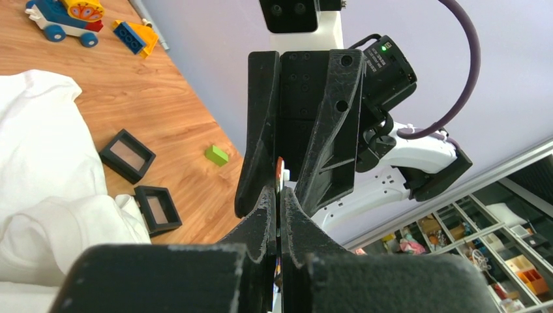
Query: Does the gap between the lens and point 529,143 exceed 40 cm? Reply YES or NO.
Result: YES
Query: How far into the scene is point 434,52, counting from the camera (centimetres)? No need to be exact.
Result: 71
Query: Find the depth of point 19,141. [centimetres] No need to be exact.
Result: 33
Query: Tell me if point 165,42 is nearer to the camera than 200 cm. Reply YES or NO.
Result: YES
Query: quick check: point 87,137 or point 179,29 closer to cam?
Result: point 87,137
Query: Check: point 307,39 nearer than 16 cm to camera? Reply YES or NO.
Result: NO
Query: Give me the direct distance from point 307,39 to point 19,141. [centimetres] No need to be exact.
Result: 36
